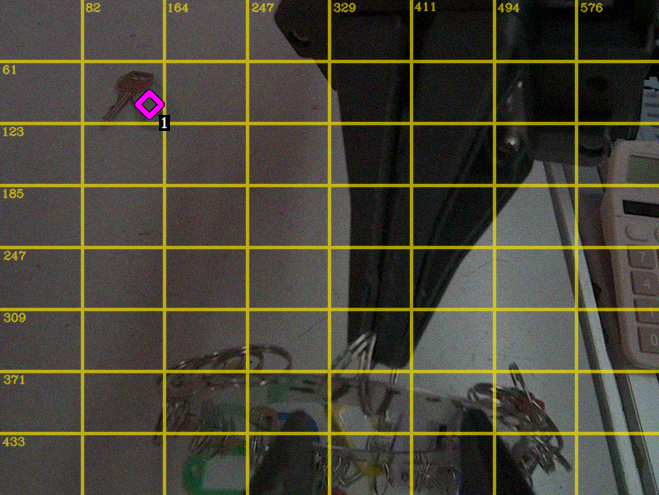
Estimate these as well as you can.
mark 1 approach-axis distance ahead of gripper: 27.4 cm
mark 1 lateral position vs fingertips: left: 18.1 cm
